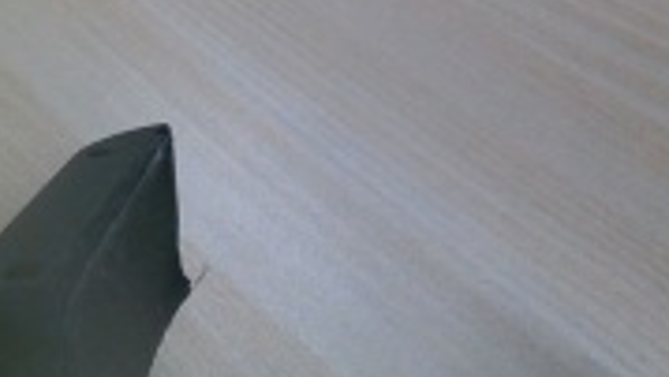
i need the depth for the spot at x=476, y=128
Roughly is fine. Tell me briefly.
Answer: I'd say 165 millimeters.
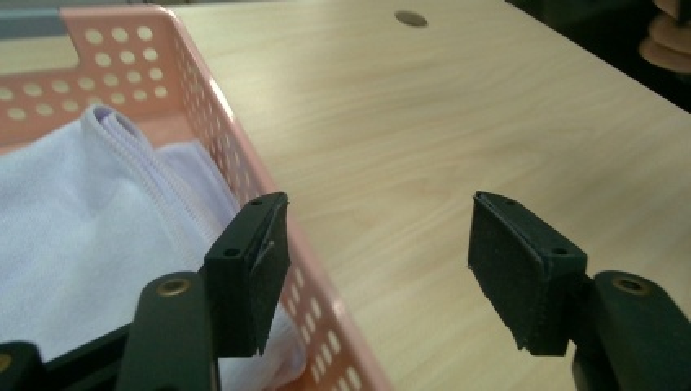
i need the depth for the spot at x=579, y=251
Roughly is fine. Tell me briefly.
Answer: I'd say 70 millimeters.
